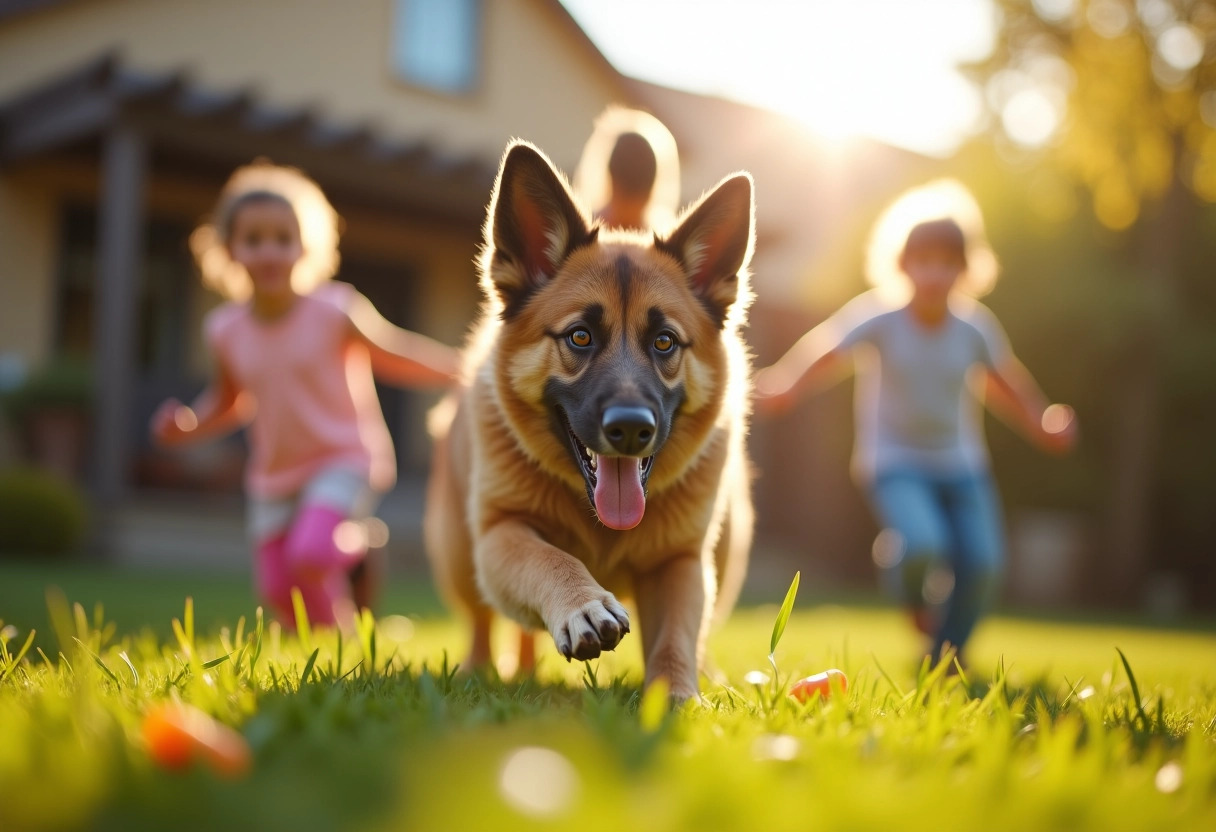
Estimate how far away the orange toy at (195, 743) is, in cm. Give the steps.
Opposite edges: (142, 732), (247, 744)
Physical span: about 16.3 cm
Apparent span = sqrt((247 - 142)^2 + (744 - 732)^2) = 106 px
Focal length: about 990 px
Distance = focal length * physical span / apparent span = 990 * 16.3 / 106 = 152.2 cm
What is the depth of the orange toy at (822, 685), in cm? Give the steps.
Opposite edges: (792, 695), (846, 677)
Physical span: about 15.5 cm
Apparent span = sqrt((846 - 792)^2 + (695 - 677)^2) = 57 px
Distance = focal length * physical span / apparent span = 990 * 15.5 / 57 = 269.2 cm
